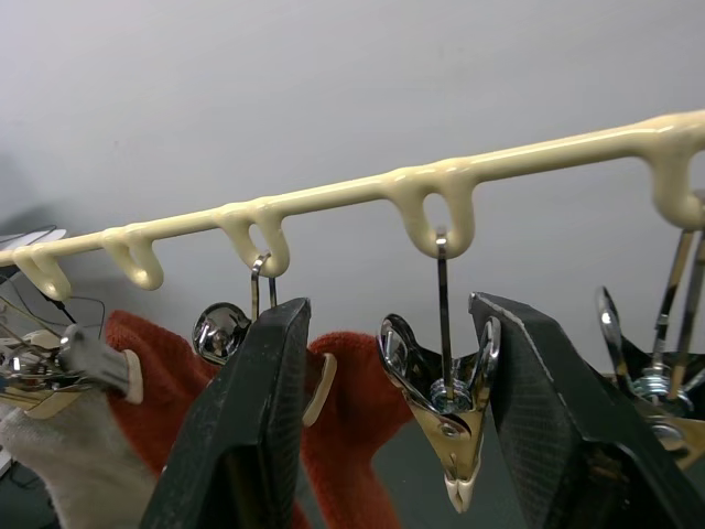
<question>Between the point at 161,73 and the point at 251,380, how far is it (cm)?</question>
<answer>88.9 centimetres</answer>
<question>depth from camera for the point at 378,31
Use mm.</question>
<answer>687 millimetres</answer>
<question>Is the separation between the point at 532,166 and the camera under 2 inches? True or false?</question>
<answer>false</answer>
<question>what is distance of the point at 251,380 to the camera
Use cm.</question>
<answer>6.9 centimetres</answer>
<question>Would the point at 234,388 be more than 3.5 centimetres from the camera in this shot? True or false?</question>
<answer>true</answer>
